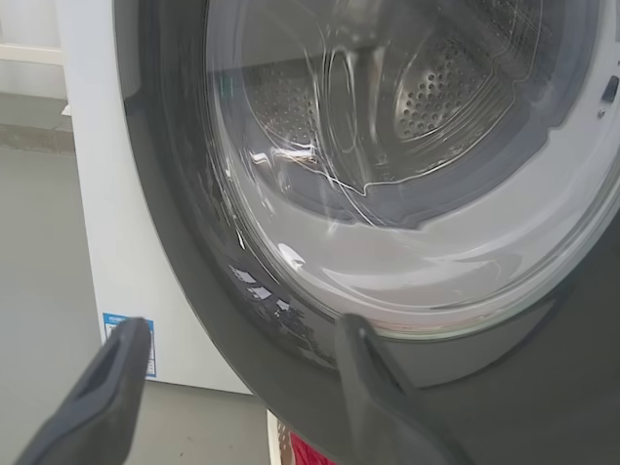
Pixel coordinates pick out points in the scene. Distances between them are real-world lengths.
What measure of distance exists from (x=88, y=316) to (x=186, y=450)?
0.278m

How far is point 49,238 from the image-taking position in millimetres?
826

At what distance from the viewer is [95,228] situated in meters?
0.505

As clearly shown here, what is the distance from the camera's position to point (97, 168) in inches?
18.57

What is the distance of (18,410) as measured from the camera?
0.530 meters

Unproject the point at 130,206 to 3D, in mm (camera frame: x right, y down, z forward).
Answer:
(-194, -29, 497)

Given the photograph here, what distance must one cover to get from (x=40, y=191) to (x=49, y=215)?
3.92 inches

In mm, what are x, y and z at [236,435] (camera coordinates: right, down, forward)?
(-94, 264, 586)

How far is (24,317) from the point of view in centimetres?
65.8

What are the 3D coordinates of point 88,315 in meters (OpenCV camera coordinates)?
(-0.344, 0.127, 0.689)

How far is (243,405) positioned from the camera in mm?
627

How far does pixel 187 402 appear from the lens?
1.992ft

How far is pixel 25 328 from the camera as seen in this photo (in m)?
0.640

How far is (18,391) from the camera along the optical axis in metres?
0.553
